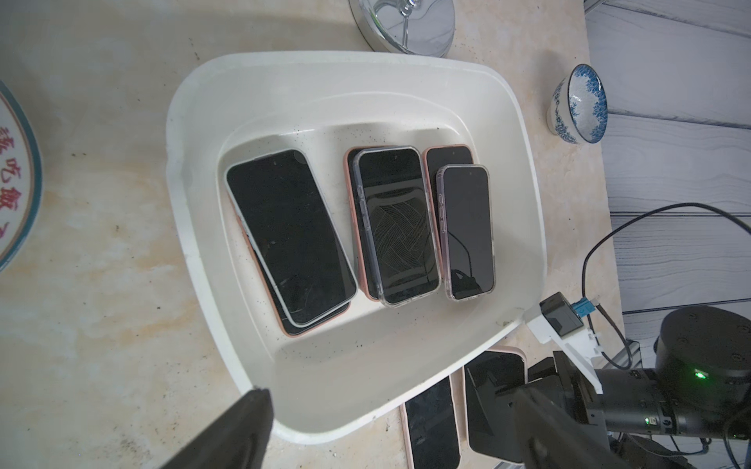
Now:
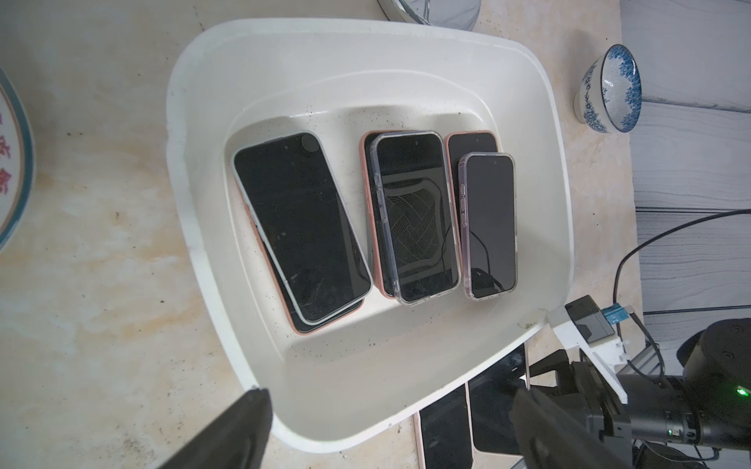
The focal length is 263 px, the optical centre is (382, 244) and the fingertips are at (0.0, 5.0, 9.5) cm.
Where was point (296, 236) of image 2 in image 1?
[285, 244]
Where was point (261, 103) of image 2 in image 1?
[252, 123]
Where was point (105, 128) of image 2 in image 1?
[107, 149]
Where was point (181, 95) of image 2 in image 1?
[179, 121]
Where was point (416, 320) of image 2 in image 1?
[401, 322]
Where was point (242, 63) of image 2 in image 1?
[234, 91]
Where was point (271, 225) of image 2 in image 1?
[261, 234]
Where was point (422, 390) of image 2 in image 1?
[405, 385]
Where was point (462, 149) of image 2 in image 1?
[440, 161]
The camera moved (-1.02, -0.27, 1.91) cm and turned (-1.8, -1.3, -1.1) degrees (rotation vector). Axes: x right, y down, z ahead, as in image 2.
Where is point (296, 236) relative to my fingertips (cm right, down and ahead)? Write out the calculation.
Same point in image 1: (285, 244)
Lens distortion: small
With the camera's turn undone = (285, 244) rotated by (1.8, 1.3, 1.1) degrees = (292, 234)
Shift in x = 292 - 296 = -4 px, too small to triangulate
Depth by eye ≈ 22.9 cm
Right of the camera = (x - centre x) × depth / focal length = (296 - 382) × 22.9 / 263 = -7.5 cm
Down from the camera = (y - centre y) × depth / focal length = (236 - 244) × 22.9 / 263 = -0.7 cm
Offset = (right, down, depth) - fingertips = (-7.5, -0.7, 22.9) - (0.0, 5.0, 9.5) = (-7.5, -5.7, 13.4) cm
Between the fingers? no
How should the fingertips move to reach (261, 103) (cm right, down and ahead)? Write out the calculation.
Same point in image 1: (252, 123)
Lens distortion: small
With the camera's turn undone = (252, 123) rotated by (1.8, 1.3, 1.1) degrees = (260, 112)
Shift in y = 112 - 103 = 9 px, too small to triangulate
Depth by eye ≈ 20.9 cm
Right of the camera ≈ -9.6 cm
Down from the camera ≈ -10.6 cm
Offset = (right, down, depth) - fingertips = (-9.6, -10.6, 20.9) - (0.0, 5.0, 9.5) = (-9.6, -15.6, 11.4) cm
Between the fingers? no
